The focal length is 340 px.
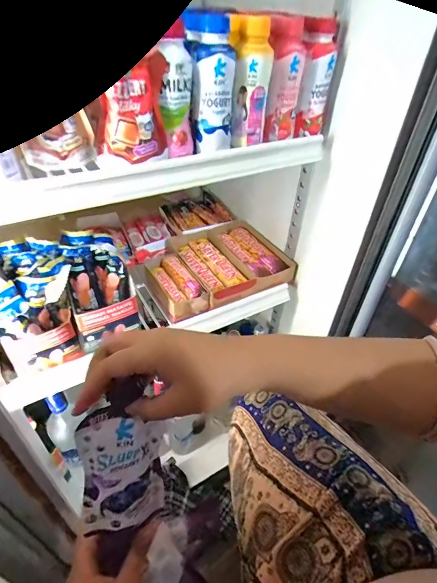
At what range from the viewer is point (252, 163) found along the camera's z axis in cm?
46.7

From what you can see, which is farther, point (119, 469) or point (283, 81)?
point (283, 81)

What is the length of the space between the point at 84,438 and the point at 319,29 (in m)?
0.521

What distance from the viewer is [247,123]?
43.3 cm

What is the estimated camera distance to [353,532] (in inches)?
14.90

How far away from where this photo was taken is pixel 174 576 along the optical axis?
36.4 centimetres

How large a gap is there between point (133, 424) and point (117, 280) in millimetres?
278

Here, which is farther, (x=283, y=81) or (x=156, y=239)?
(x=156, y=239)

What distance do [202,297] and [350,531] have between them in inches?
14.66

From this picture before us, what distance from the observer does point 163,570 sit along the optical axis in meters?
0.355

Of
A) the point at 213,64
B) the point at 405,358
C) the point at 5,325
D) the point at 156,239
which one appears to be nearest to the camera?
the point at 405,358

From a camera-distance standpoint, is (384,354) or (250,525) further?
(250,525)

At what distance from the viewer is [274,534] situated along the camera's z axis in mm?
409

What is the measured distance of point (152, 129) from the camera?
37.9 cm

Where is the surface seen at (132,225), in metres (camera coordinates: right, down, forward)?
(-0.199, -0.154, 0.802)

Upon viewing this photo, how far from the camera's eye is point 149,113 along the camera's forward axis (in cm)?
37.1

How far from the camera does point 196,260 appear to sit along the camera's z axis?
68.6cm

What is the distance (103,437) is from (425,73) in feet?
1.567

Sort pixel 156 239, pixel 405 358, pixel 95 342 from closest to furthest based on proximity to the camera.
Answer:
1. pixel 405 358
2. pixel 95 342
3. pixel 156 239

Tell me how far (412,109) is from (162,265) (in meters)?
0.452

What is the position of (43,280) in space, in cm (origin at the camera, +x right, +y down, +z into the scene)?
(-23.6, -1.5, 46.6)

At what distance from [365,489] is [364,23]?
55.5 centimetres

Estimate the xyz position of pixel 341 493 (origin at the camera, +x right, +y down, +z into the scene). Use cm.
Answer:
(14.6, 23.8, 40.7)
